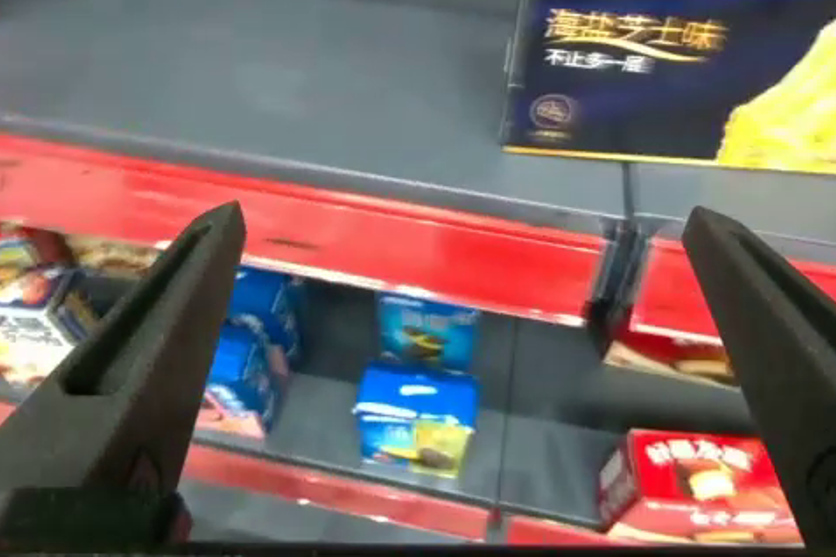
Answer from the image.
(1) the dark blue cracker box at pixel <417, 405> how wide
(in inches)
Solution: 3.9in.
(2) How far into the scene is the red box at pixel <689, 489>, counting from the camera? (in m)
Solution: 0.449m.
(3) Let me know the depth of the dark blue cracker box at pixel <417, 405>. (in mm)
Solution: 465mm.
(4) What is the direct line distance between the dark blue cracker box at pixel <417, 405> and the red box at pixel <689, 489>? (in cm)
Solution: 22.3cm.
